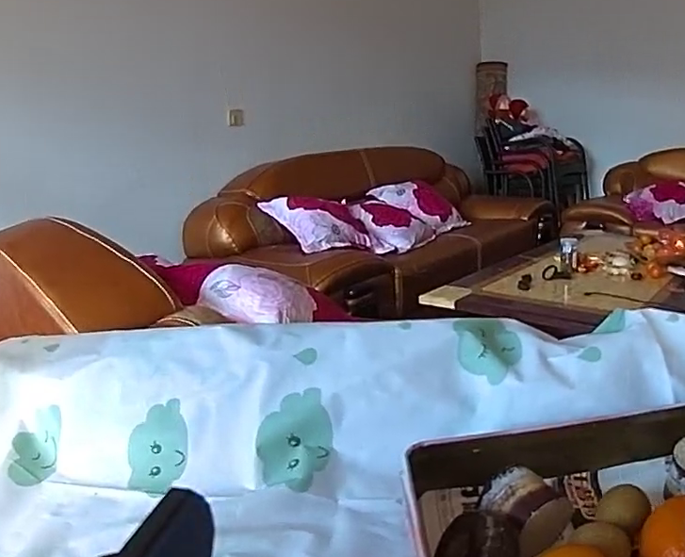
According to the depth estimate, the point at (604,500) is 0.23 m from the camera.
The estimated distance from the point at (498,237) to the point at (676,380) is 2.82 m.
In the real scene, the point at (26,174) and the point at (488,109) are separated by 3.36 m, point to point.
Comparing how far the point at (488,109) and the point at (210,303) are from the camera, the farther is the point at (488,109).
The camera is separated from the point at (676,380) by 0.29 m.
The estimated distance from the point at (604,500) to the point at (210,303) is 1.25 m.
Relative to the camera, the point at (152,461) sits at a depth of 0.33 m.
